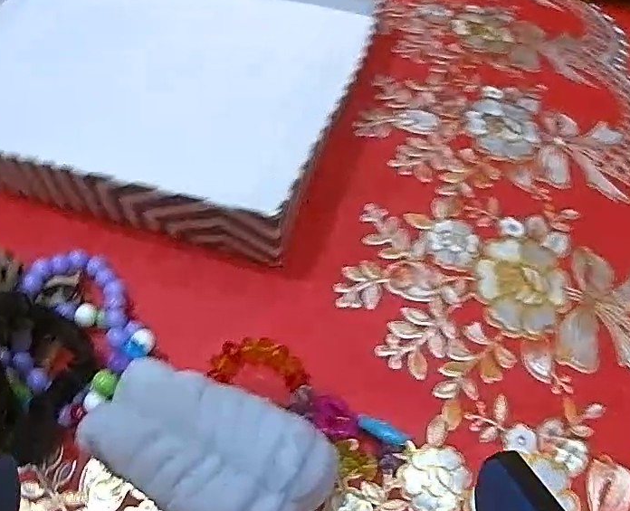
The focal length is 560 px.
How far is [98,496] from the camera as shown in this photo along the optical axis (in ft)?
0.612

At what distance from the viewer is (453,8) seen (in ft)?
1.282

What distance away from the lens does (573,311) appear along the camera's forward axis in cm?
24.2

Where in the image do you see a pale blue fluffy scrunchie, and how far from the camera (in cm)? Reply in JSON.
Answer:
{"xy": [215, 455], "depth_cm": 16.6}

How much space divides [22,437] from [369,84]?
26.9cm

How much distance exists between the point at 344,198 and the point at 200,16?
19.3 cm

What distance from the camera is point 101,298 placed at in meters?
0.232

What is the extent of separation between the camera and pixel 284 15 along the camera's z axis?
367mm

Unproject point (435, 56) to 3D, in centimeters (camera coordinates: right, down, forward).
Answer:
(8.3, -13.2, 35.1)

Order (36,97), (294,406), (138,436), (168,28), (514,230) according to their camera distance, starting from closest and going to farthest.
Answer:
1. (138,436)
2. (294,406)
3. (514,230)
4. (36,97)
5. (168,28)

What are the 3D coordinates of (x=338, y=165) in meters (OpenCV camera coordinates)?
(0.012, -0.047, 0.288)

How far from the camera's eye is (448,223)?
0.268 m

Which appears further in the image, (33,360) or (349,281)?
(349,281)

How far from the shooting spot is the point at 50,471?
0.190m

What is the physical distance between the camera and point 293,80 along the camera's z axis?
32.3cm

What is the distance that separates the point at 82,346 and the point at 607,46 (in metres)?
0.424

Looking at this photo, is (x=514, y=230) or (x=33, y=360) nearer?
(x=33, y=360)

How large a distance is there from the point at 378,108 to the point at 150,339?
18.8cm
